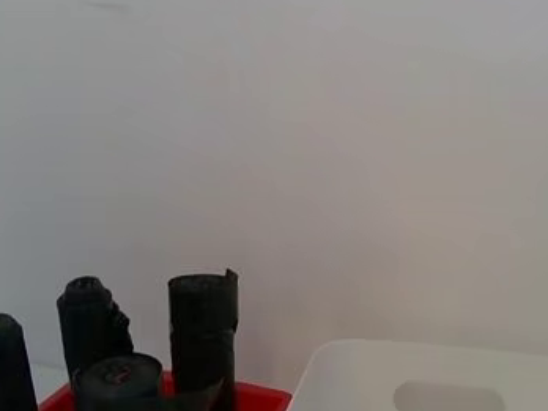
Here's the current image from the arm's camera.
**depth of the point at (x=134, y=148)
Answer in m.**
0.559 m or so.

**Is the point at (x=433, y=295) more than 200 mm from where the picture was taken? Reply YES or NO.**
YES

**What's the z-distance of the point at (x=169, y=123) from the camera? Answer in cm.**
Somewhere near 54.3 cm.

